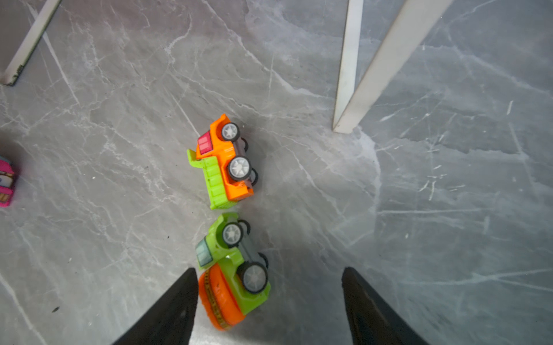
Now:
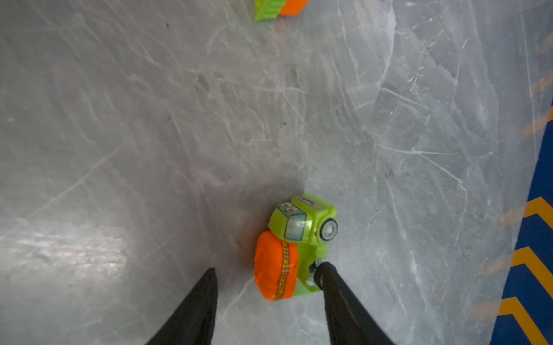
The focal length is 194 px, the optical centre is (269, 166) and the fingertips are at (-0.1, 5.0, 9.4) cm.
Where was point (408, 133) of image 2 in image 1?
[452, 253]
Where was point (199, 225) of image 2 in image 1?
out of view
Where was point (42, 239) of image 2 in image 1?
out of view
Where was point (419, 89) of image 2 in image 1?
[447, 192]
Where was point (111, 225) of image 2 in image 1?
out of view
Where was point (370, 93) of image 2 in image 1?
[364, 223]
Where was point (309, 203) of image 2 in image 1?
out of view
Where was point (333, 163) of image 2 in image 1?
[333, 319]
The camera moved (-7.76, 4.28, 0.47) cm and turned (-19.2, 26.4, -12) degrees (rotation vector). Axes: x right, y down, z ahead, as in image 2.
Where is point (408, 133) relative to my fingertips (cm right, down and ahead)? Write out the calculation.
Match in image 1: (452, 253)
Lens distortion: small
With the camera's turn undone = (452, 253) rotated by (19.2, -26.4, 12) degrees = (311, 189)
Shift in x = 311 - 408 = -97 px
Pixels from centre = 311 - 269 = 42 px
Depth = (focal length * move right - pixels from centre * move ahead) / shift = (194 * (-7.76) - 42 * 0.47) / (-97) = (-1505.44 - 19.74) / (-97) = -1525.18 / (-97) = 15.7 cm
Right of the camera = (x - centre x) * depth / focal length = (408 - 269) * 15.7 / 194 = 11.2 cm
Down from the camera = (y - centre y) * depth / focal length = (133 - 166) * 15.7 / 194 = -2.7 cm
Offset = (right, down, depth) - fingertips = (11.2, -2.7, 15.7) - (-0.1, 5.0, 9.4) = (11.3, -7.7, 6.3) cm
Between the fingers? no
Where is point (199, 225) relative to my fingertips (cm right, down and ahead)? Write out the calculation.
Match in image 1: out of view, so can't triangulate
Depth ≈ 9.8 cm
Right of the camera ≈ -3.5 cm
Down from the camera ≈ 2.8 cm
Offset = (right, down, depth) - fingertips = (-3.5, 2.8, 9.8) - (-0.1, 5.0, 9.4) = (-3.4, -2.2, 0.4) cm
Between the fingers? no
